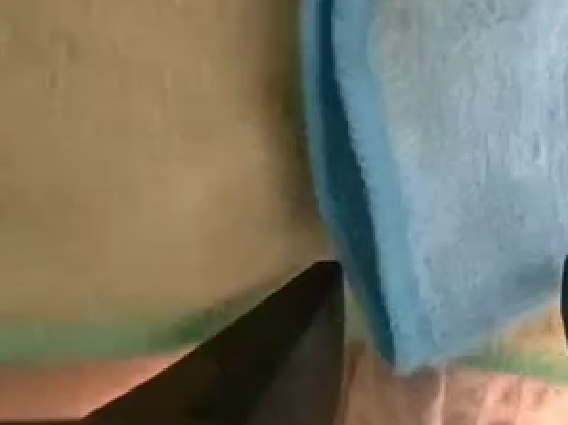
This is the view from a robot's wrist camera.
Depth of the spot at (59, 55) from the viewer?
It's roughly 8.5 cm from the lens.
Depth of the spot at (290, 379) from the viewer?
It's roughly 7.3 cm from the lens.
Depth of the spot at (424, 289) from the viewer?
It's roughly 11.0 cm from the lens.
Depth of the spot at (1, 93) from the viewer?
It's roughly 8.3 cm from the lens.
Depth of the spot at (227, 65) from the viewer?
It's roughly 9.9 cm from the lens.
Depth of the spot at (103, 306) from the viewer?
It's roughly 9.6 cm from the lens.
